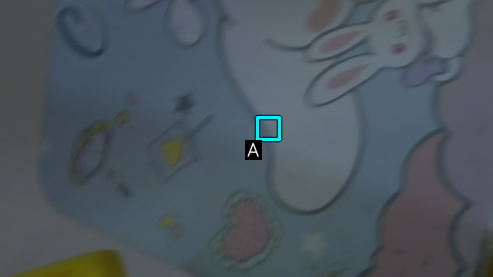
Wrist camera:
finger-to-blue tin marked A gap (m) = 0.03
